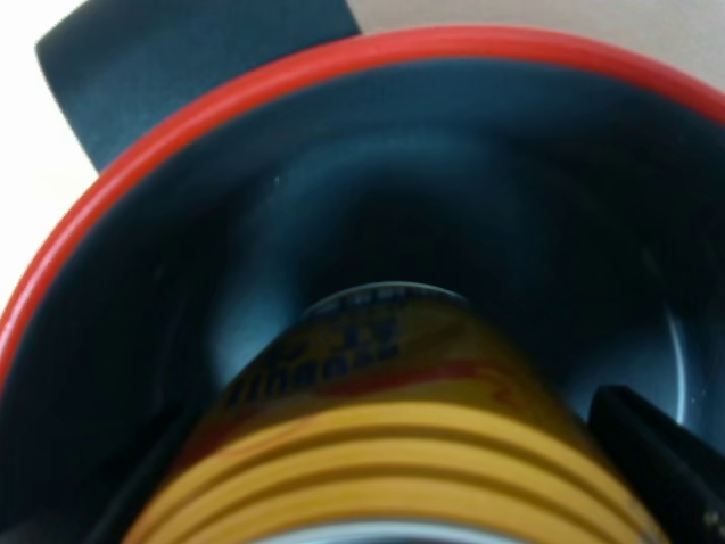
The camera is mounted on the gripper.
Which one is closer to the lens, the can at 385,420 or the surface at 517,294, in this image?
The can at 385,420.
